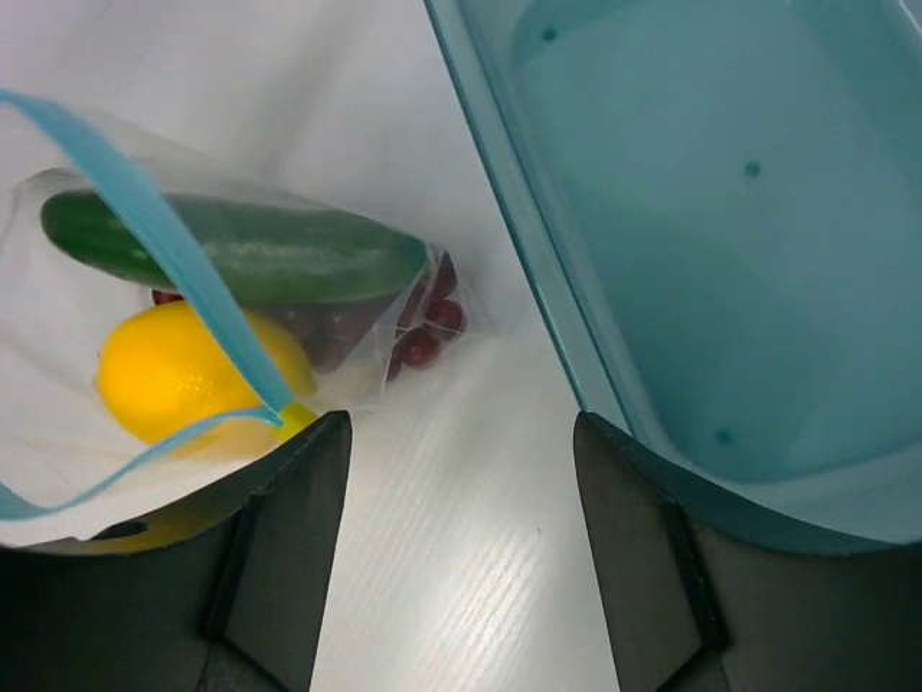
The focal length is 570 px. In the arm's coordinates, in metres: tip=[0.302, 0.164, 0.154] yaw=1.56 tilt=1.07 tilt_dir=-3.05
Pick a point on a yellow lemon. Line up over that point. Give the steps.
Yellow lemon: pixel (164, 375)
Going straight down, the gripper lands at: (513, 443)
Gap right in the image ≈ -0.116 m
Gap up in the image ≈ 0.023 m
Image right, in the arm's axes = (cos(yaw), sin(yaw)) = (cos(1.56), sin(1.56)) = (0.011, 1.000)
Image up, in the arm's axes = (-sin(yaw), cos(yaw)) = (-1.000, 0.011)
Move = gap right · image right + gap up · image up = -0.116 · (0.011, 1.000) + 0.023 · (-1.000, 0.011) = (-0.024, -0.116) m
New position = tip + move = (0.302, 0.164) + (-0.024, -0.116) = (0.278, 0.048) m
Length of the move = √((-0.024)² + (-0.116)²) = 0.118 m
Lined up before moving (within 0.02 m)? 0.118 ≥ 0.02, so no
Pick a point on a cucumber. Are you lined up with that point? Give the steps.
Cucumber: pixel (277, 255)
Going straight down, the gripper lands at: (513, 443)
Gap right in the image ≈ -0.079 m
Gap up in the image ≈ 0.069 m
Image right, in the arm's axes = (cos(yaw), sin(yaw)) = (cos(1.56), sin(1.56)) = (0.011, 1.000)
Image up, in the arm's axes = (-sin(yaw), cos(yaw)) = (-1.000, 0.011)
Move = gap right · image right + gap up · image up = -0.079 · (0.011, 1.000) + 0.069 · (-1.000, 0.011) = (-0.070, -0.078) m
New position = tip + move = (0.302, 0.164) + (-0.070, -0.078) = (0.232, 0.086) m
Length of the move = √((-0.070)² + (-0.078)²) = 0.105 m
Lined up (within 0.02 m)? 0.105 ≥ 0.02, so no
